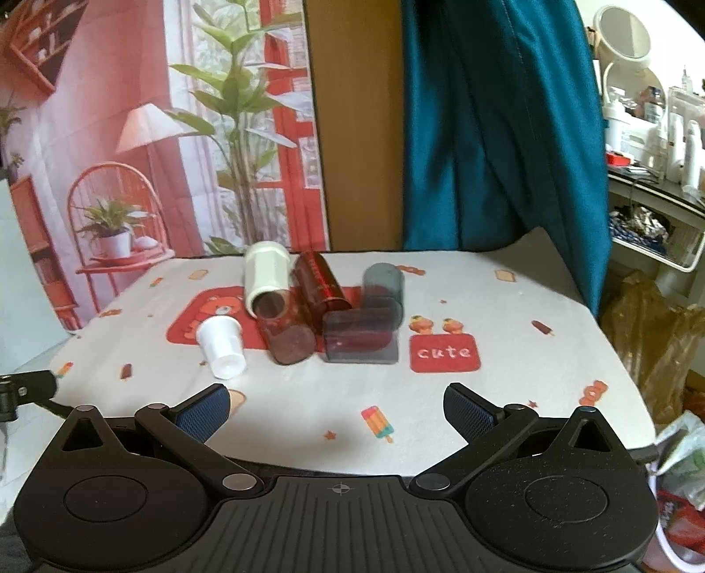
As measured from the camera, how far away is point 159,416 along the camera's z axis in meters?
0.080

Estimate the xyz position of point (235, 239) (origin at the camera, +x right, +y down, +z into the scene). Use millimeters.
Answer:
(-313, -204, 924)

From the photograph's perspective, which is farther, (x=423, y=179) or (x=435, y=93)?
(x=423, y=179)

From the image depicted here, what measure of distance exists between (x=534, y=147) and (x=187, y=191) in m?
0.865

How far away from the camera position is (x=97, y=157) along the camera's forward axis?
2.361ft

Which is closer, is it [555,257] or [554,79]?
[554,79]

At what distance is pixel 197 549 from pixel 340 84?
0.820 meters

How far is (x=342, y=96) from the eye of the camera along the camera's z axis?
0.651 meters

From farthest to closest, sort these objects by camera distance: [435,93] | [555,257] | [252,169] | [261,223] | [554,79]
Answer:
[261,223], [252,169], [555,257], [435,93], [554,79]

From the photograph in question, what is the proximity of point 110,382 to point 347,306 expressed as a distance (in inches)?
15.25

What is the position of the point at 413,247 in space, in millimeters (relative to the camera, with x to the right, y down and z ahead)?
(156, -133, 701)

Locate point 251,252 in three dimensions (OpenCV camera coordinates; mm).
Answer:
(-158, -98, 553)

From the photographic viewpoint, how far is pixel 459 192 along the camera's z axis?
1.919 feet

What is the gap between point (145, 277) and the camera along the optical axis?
0.717m

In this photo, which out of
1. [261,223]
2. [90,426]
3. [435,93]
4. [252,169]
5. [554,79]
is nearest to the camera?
[90,426]

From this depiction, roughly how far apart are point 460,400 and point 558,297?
0.520m

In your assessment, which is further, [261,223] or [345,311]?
[261,223]

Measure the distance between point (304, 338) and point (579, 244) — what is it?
1.495ft

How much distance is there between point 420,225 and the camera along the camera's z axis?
66.2 cm

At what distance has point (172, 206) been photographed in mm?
851

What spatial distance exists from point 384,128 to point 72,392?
769mm

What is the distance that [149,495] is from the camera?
0.046 m

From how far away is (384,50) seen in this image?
50.6 cm
